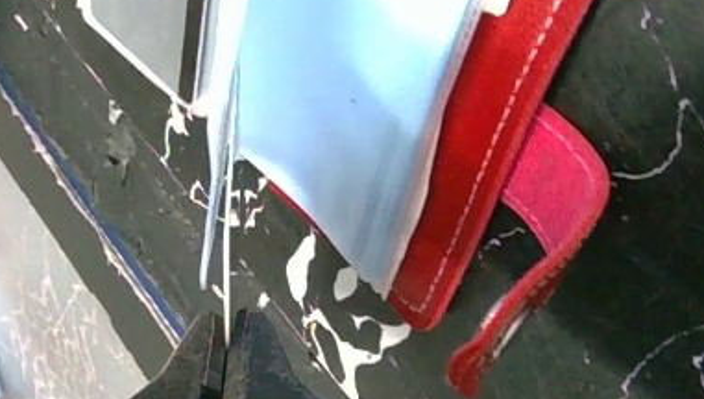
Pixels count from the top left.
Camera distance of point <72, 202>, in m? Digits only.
0.331
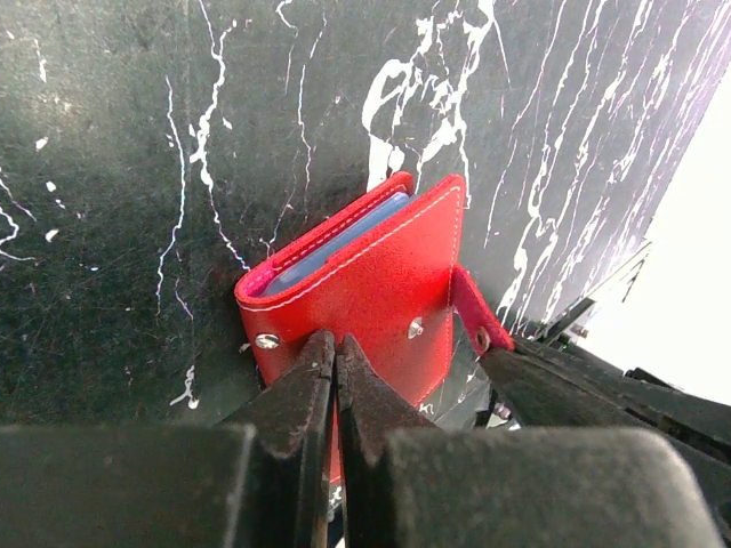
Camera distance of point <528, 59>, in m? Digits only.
0.192
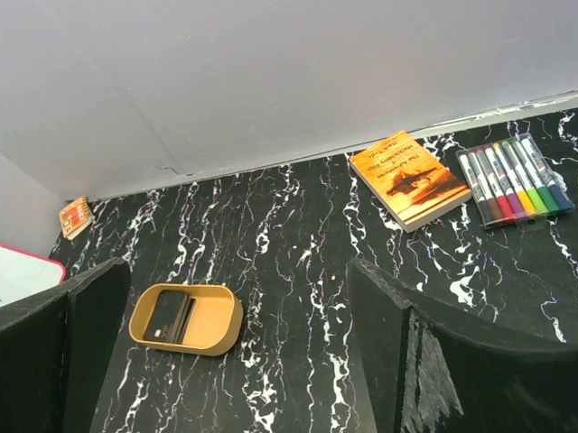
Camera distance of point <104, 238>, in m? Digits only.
0.845
